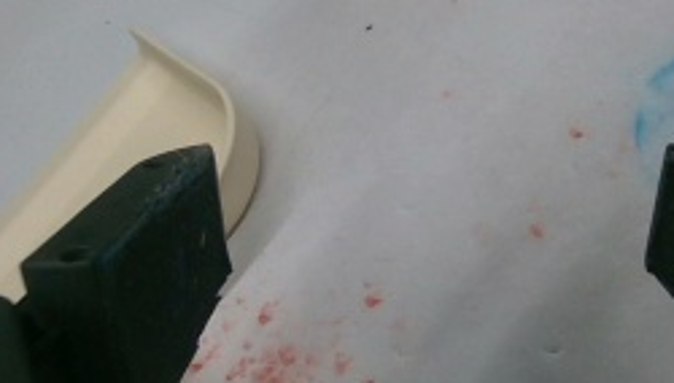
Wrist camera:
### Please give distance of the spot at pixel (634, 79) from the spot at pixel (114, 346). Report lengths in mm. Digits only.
137

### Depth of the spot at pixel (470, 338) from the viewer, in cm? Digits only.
13.6

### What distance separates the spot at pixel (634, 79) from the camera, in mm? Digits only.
147

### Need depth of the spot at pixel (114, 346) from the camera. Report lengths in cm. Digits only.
7.7

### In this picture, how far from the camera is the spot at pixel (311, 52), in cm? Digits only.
20.8

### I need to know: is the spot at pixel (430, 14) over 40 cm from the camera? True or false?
false

